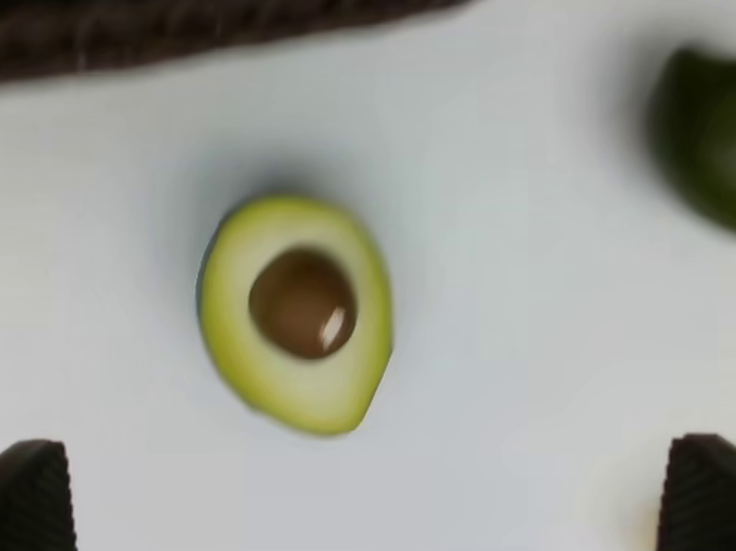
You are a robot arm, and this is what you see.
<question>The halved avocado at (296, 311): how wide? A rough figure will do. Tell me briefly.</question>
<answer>7cm, roughly.</answer>
